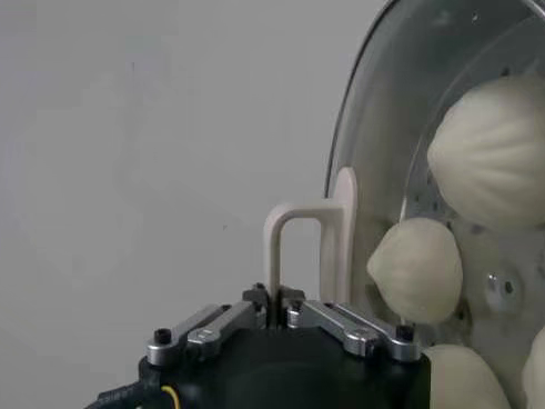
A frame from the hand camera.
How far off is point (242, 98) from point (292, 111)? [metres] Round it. I get 0.07 metres.
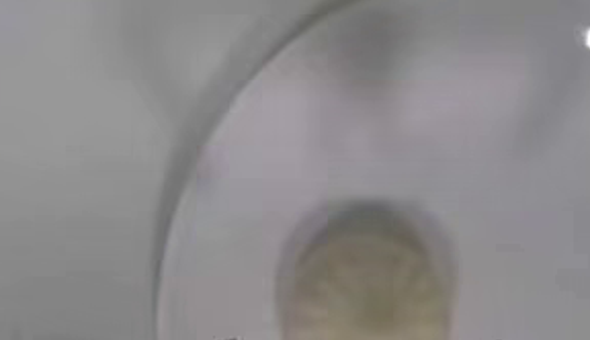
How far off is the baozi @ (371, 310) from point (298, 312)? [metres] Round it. I get 0.04 metres.
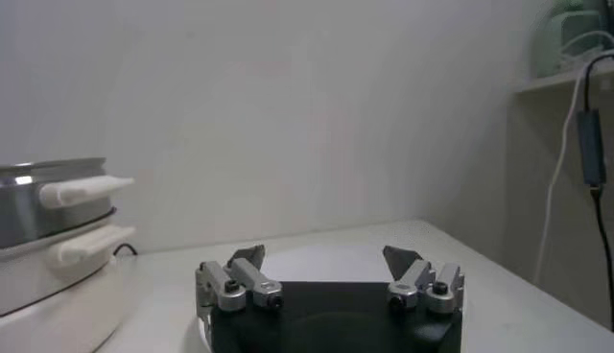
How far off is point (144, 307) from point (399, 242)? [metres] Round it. I get 0.46 metres.
